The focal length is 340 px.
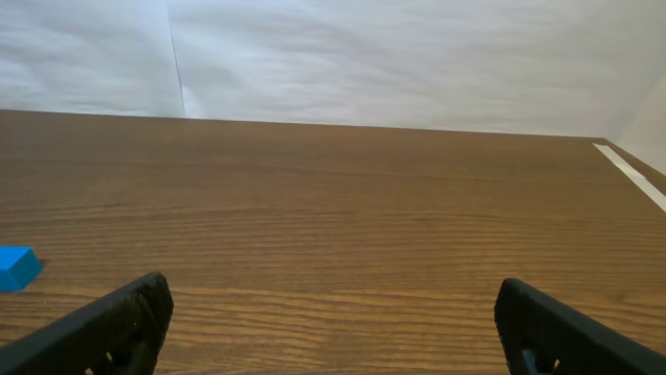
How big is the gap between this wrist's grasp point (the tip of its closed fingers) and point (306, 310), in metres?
0.205

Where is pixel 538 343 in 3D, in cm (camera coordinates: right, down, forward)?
(4.8, 3.5, 7.9)

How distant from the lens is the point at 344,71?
56.8 centimetres

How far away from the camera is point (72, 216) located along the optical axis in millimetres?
375

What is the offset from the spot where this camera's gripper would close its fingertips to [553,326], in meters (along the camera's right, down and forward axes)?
(0.048, -0.001, -0.025)

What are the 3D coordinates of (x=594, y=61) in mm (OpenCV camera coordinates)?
(439, -215, 564)

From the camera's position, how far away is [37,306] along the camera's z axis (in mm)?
278

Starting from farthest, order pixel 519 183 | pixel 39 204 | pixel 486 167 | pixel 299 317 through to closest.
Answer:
pixel 486 167 > pixel 519 183 > pixel 39 204 > pixel 299 317

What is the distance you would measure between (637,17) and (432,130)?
0.344m

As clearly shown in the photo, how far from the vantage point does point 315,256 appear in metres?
0.345

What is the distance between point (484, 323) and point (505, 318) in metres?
0.228

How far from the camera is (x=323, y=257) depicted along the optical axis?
0.344 meters

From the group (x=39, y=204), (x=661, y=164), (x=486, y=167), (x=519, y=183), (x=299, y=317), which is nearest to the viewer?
(x=299, y=317)

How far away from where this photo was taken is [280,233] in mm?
370

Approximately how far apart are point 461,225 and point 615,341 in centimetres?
35.1

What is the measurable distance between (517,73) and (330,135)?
334 mm

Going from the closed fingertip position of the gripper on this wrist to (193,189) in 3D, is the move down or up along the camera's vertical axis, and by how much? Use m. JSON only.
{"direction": "up", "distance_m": 0.033}

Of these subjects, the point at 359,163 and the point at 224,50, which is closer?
the point at 359,163

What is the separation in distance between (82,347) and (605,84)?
0.768 meters

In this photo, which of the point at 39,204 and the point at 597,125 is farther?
the point at 597,125

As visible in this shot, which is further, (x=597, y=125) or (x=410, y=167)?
(x=597, y=125)

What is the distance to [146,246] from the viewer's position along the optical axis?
0.342m

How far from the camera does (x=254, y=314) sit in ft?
0.934

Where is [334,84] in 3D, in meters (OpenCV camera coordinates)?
(0.005, -0.181, 0.580)

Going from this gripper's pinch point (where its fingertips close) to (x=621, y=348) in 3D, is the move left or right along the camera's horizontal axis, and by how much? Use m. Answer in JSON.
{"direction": "right", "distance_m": 0.053}

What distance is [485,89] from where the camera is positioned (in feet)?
1.923

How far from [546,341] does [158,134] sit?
59.3cm
